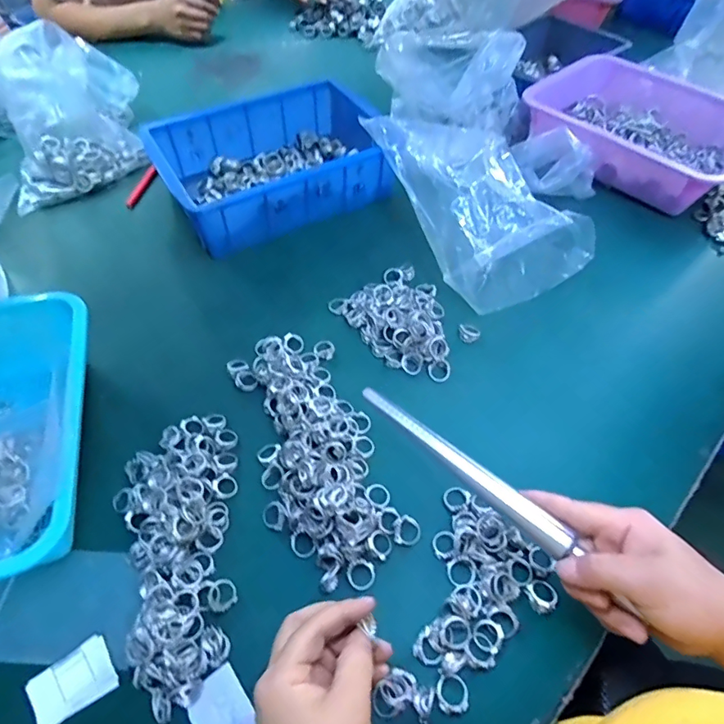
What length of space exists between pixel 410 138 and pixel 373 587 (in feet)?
1.67

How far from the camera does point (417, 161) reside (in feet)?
1.91

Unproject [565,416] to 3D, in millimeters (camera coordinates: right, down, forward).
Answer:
(210, 56, 495)

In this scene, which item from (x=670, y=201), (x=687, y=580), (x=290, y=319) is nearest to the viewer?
(x=687, y=580)

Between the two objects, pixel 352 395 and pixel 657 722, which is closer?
pixel 657 722

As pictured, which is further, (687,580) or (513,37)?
(513,37)

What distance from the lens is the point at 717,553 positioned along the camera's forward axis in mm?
1061

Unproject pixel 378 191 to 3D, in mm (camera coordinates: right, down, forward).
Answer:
(24, -241, 677)

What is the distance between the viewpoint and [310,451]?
430 millimetres

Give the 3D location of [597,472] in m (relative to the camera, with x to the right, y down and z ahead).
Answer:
(0.229, 0.107, 0.466)

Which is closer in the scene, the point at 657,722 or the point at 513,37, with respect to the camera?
the point at 657,722

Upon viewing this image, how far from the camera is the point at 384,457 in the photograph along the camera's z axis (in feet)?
1.47

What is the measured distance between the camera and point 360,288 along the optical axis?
0.57m

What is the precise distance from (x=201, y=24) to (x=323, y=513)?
0.97 meters

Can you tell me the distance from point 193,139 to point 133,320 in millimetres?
293

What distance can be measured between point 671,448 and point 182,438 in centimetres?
46.7

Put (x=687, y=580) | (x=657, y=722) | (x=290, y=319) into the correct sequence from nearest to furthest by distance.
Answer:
(x=657, y=722), (x=687, y=580), (x=290, y=319)

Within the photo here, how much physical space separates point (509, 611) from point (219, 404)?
31.8 centimetres

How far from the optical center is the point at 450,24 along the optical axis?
92.1 centimetres

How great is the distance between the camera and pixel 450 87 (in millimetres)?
720

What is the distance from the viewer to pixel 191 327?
54.0 cm

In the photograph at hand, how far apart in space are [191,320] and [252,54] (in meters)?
0.71

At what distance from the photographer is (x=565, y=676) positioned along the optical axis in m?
0.35
